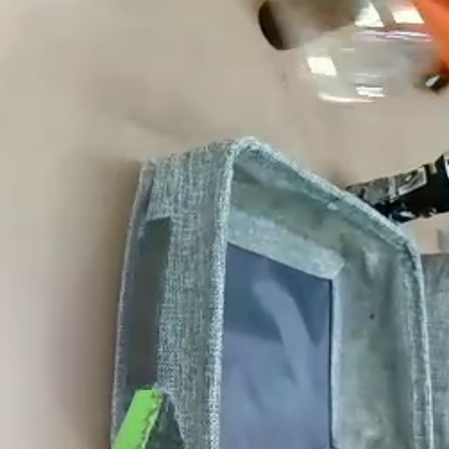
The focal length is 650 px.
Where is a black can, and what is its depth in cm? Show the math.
Pixel: (437, 188)
Endpoints: (407, 171), (422, 217)
Size in the image = √((422 − 407)² + (217 − 171)²) = 48 px
Physical size ≈ 4.6 cm
Distance = focal length × physical size / size in the image = 650 × 4.6 / 48 = 62.3 cm
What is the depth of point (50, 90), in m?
0.40
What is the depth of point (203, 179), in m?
0.38
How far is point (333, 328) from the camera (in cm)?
58.4
